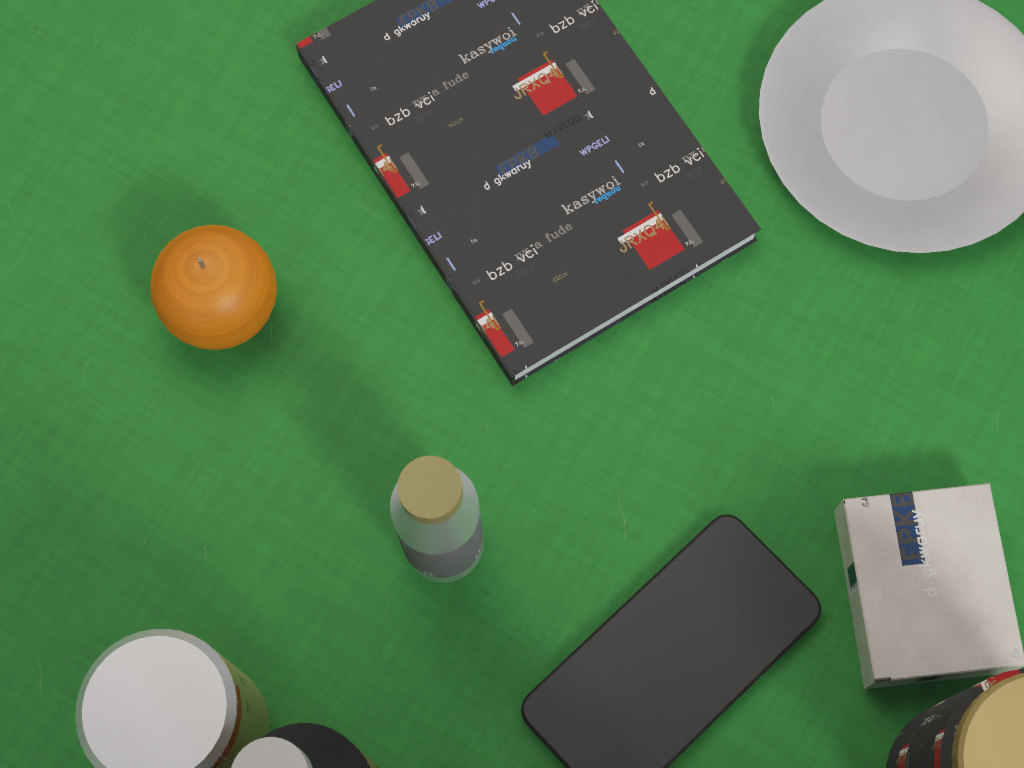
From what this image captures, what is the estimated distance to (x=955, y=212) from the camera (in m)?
0.935

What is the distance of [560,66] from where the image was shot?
95.8 cm

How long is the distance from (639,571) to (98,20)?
45.6 centimetres

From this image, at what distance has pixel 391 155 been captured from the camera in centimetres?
94.2

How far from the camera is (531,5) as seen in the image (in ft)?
3.182

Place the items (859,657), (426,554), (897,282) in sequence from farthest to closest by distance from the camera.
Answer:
(897,282) → (859,657) → (426,554)

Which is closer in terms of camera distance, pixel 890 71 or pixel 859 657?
pixel 859 657

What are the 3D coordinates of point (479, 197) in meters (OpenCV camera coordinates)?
(-0.018, -0.104, 0.934)

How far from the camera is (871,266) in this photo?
93.7 cm

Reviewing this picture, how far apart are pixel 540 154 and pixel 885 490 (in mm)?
266

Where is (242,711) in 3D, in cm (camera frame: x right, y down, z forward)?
(-12.6, 15.3, 77.9)

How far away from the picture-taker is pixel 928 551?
85.9cm

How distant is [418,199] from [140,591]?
26.2cm

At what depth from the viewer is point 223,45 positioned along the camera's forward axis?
98.4 centimetres

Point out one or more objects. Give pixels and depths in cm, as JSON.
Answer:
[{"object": "phone", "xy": [673, 654], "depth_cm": 86.6}, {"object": "bottle", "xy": [437, 519], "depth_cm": 77.4}]

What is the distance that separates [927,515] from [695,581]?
12.5cm

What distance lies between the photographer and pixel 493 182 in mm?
937

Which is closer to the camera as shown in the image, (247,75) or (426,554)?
(426,554)
